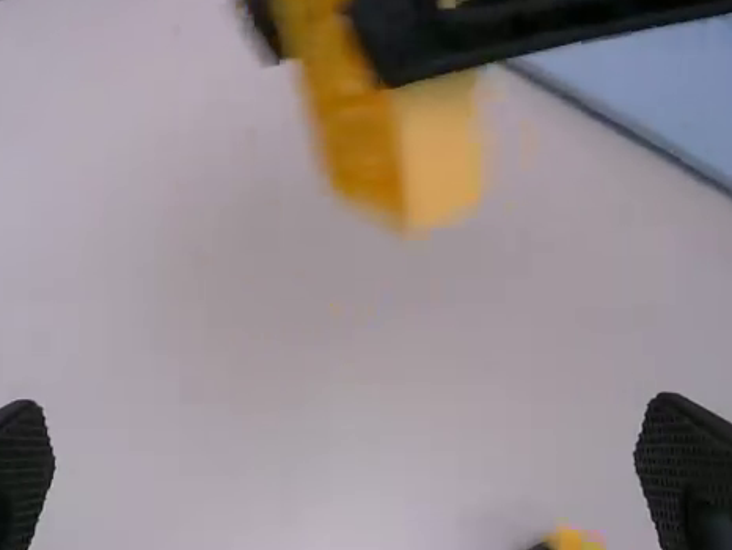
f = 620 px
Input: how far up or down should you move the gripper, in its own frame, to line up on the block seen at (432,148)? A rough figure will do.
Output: Up 4 centimeters.
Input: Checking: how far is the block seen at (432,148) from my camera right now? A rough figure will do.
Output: About 10 centimeters.
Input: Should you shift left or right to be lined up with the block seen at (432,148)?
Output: Right.
